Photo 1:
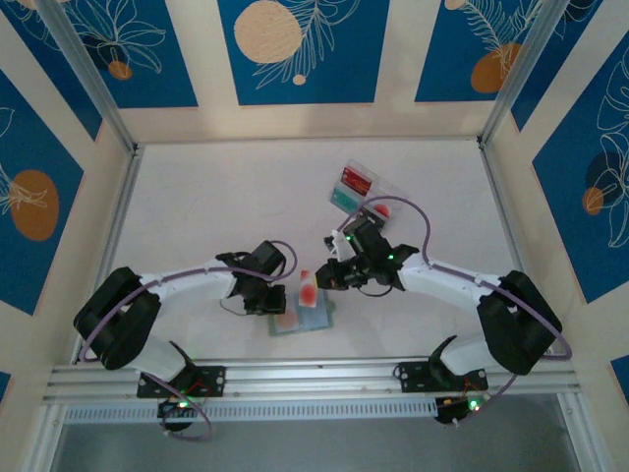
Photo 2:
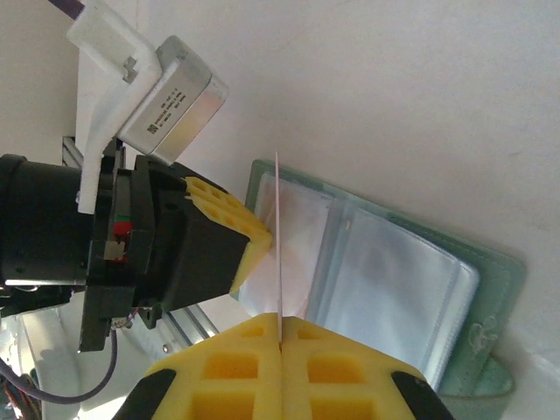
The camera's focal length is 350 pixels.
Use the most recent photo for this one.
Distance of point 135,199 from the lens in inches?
5.7 inches
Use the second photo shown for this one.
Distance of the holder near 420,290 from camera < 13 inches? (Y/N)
Y
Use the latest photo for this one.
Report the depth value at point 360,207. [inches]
7.0 inches
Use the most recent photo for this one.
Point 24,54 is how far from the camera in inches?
19.9 inches
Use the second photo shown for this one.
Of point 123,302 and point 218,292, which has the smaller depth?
point 123,302
